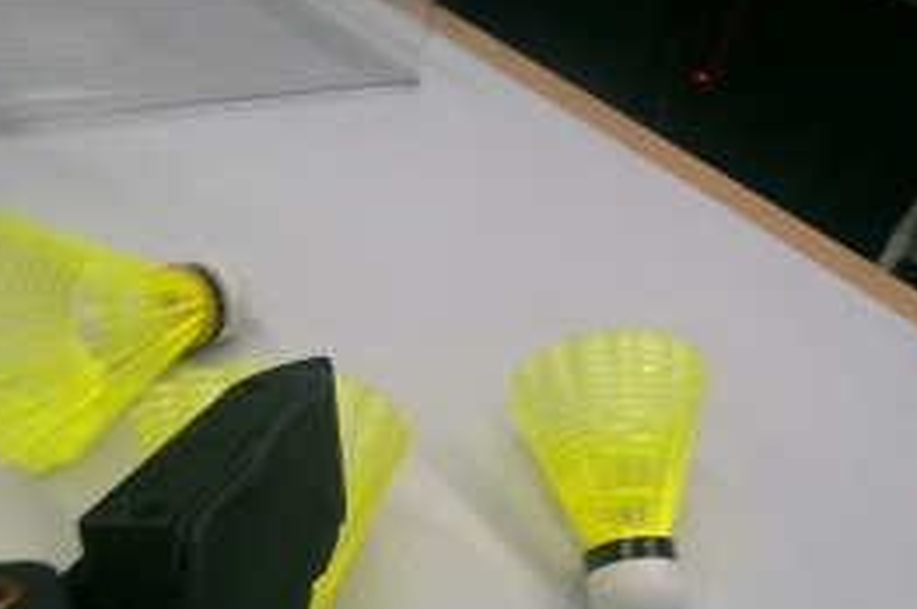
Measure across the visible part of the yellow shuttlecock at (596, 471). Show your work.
True size ≈ 7.1 cm
Endpoints: (584, 584), (613, 330)
Size in the image = √((613 - 584)² + (584 - 330)²) = 256 px
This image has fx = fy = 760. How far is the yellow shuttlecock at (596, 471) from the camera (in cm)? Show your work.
Distance from the camera = focal length · true size / size in the image = 760 · 7.1 / 256 = 21.1 cm
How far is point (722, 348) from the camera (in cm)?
34.6
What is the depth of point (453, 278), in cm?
32.2
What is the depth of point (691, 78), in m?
1.996
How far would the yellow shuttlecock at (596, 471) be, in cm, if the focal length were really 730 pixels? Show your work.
Distance from the camera = focal length · true size / size in the image = 730 · 7.1 / 256 = 20.2 cm
